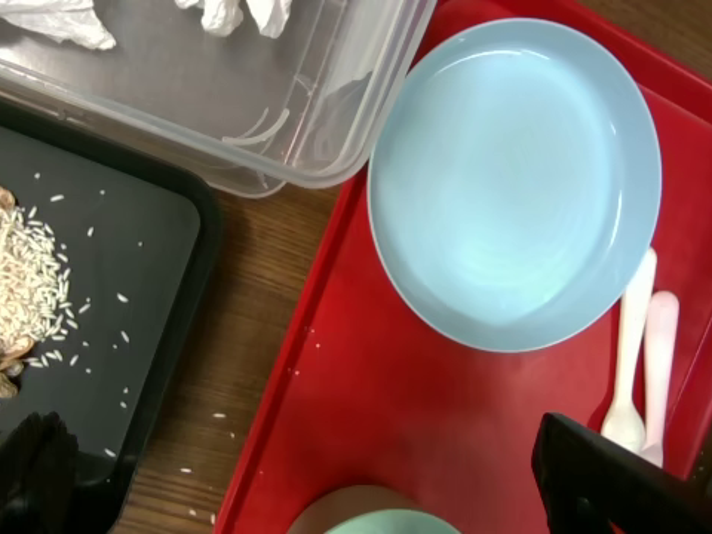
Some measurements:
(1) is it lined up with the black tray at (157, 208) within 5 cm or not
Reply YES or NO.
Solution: NO.
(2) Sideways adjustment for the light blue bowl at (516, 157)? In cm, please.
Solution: 12.6 cm right.
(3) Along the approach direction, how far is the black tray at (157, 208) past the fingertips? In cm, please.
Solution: 16.7 cm.
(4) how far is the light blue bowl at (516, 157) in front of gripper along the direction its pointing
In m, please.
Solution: 0.215 m.
